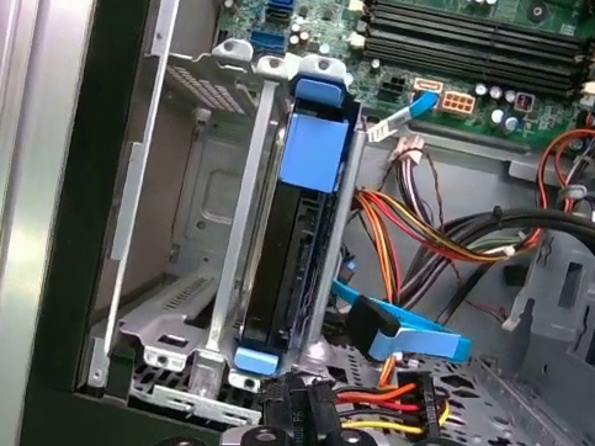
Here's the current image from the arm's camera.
**So how far away from us is the metal drive cage near (x=238, y=233) in this picture (m)?**
Close to 0.190 metres.

**The disk near (x=311, y=153) vs the surface at (x=20, y=78): is the first one nearer the camera? Answer yes or no.**
yes

**From this vantage point, how far off is the surface at (x=336, y=141) (m)?**
Roughly 0.184 metres from the viewpoint.

**Camera distance of the surface at (x=237, y=344) (m)?**
Approximately 0.194 metres.

**the surface at (x=341, y=296) or the surface at (x=229, y=57) nearer to camera**
The surface at (x=229, y=57) is closer to the camera.

